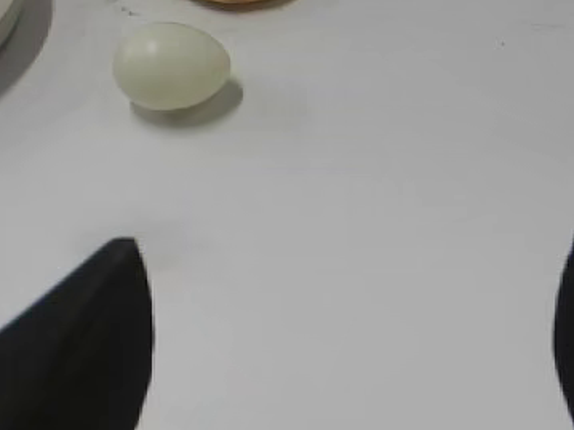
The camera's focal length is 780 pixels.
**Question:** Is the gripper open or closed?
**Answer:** Open

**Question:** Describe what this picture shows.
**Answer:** A pale, egg-shaped object lies on a white surface, with dark gripper fingers at the lower left and right edges and parts of other objects cut off at the top.

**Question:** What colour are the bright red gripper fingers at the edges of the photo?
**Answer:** Black

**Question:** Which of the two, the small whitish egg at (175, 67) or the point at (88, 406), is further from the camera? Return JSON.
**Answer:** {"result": "small whitish egg at (175, 67)"}

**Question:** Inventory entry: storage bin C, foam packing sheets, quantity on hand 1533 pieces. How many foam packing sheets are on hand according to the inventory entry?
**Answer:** 1533 pieces

